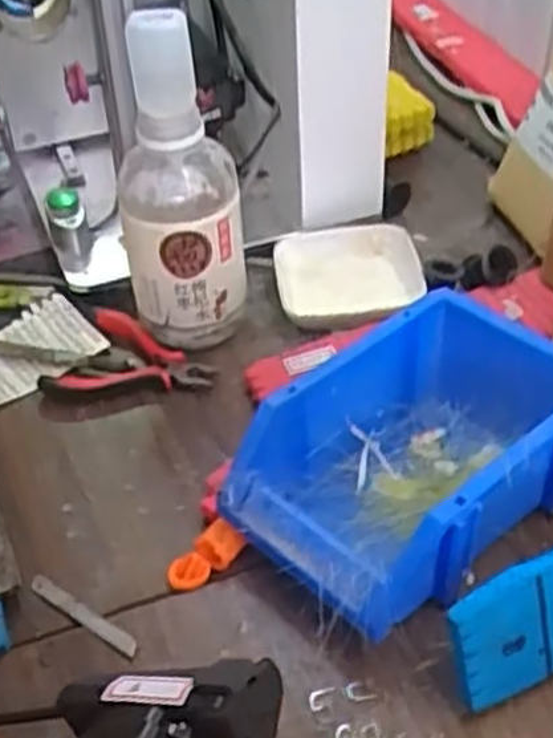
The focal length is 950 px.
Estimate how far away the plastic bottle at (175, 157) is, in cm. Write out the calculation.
Endpoints: (164, 7), (192, 350)
True size ≈ 22.4 cm
Size in the image = √((192 - 164)² + (350 - 7)²) = 344 px
Depth = focal length · true size / size in the image = 950 · 22.4 / 344 = 61.9 cm
